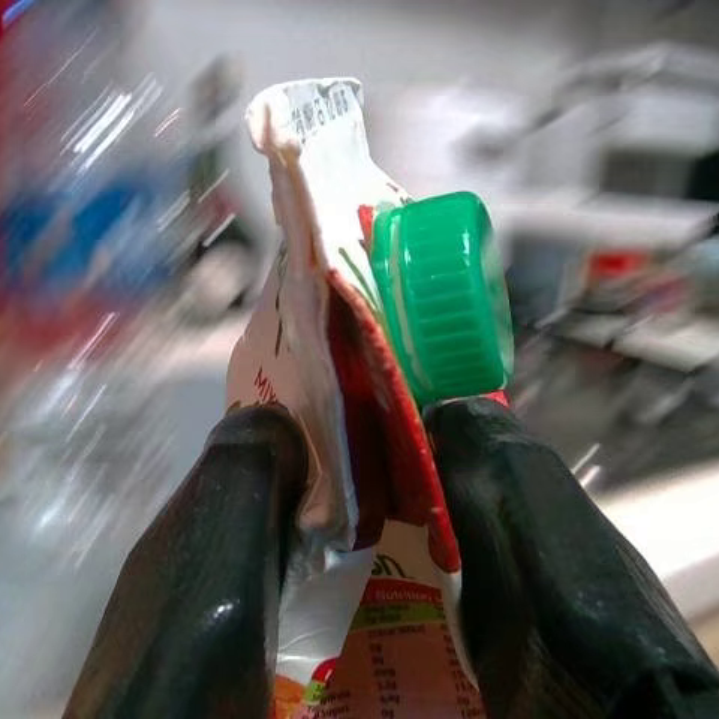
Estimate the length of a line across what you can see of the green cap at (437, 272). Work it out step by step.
Actual size ≈ 2.7 cm
Endpoints: (422, 198), (464, 396)
Apparent size = √((464 - 422)² + (396 - 198)²) = 202 px
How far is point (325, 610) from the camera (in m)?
0.085
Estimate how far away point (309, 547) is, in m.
0.076
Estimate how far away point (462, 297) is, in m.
0.074
